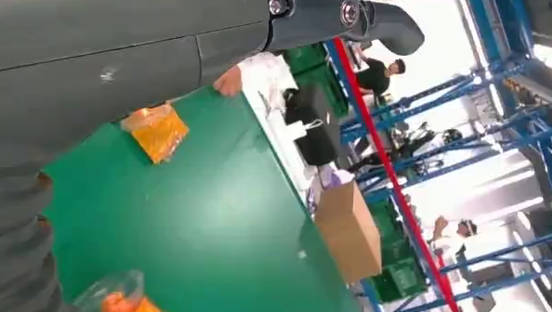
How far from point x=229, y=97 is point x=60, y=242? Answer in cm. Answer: Somewhere around 50.9 cm.
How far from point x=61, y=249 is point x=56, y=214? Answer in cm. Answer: Somewhere around 3.5 cm.
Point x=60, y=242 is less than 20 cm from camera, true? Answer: Nope
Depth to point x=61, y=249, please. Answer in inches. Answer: Around 16.1 in.
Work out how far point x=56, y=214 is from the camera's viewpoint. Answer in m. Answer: Somewhere near 0.418 m.
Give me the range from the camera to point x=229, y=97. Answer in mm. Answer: Close to 863 mm.
